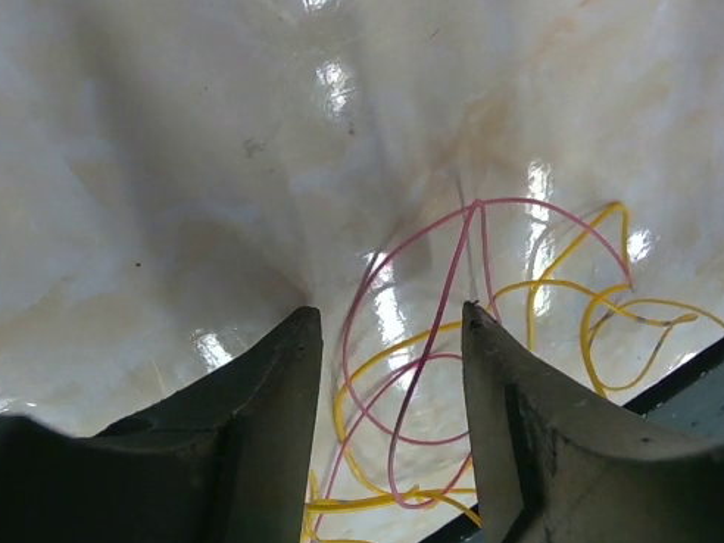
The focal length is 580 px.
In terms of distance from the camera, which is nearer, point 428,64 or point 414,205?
point 428,64

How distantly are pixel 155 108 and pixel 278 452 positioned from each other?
67mm

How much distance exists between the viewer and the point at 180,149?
0.114 metres

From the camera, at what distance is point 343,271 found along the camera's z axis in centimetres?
15.1

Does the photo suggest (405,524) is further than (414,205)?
Yes

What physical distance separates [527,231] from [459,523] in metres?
0.150

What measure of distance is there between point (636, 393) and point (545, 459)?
25.2 centimetres

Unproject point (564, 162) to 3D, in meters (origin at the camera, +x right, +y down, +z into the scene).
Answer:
(0.061, -0.033, 0.169)

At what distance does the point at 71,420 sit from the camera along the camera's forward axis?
136mm

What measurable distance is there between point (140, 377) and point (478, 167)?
10.0 centimetres

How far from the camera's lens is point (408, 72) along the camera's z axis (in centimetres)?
12.9

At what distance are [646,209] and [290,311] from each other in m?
0.136

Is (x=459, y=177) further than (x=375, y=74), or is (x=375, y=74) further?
(x=459, y=177)

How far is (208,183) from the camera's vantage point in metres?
0.121

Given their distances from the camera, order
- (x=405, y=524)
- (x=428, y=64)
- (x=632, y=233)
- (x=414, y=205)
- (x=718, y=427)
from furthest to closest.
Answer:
(x=718, y=427) > (x=405, y=524) > (x=632, y=233) > (x=414, y=205) > (x=428, y=64)

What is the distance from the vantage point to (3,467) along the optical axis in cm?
3.4

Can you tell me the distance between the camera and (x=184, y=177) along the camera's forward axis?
11.8 centimetres

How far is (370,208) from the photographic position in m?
0.144

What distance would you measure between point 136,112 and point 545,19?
0.099 m

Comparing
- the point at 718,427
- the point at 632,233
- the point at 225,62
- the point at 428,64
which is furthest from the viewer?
the point at 718,427

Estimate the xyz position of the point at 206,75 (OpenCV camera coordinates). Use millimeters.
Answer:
(-30, -37, 109)

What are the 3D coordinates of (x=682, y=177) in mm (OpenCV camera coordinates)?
(117, -34, 202)

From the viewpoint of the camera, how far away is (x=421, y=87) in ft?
0.434
